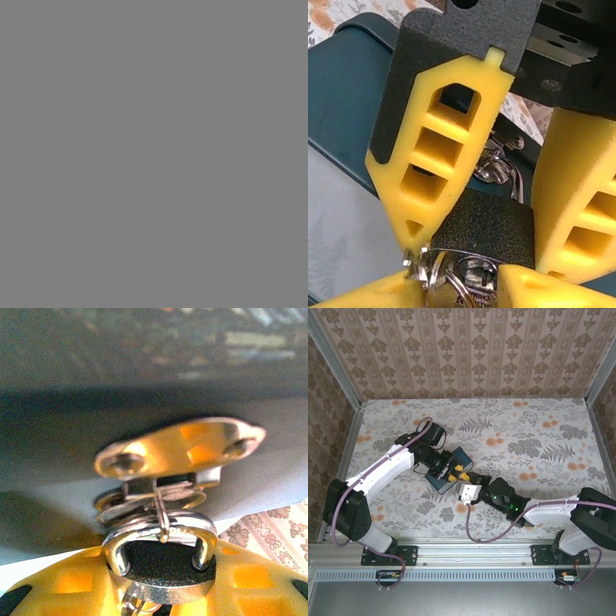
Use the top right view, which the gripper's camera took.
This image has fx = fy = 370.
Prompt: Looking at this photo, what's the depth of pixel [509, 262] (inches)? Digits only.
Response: 3.9

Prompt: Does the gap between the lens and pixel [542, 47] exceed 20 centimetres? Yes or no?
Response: no

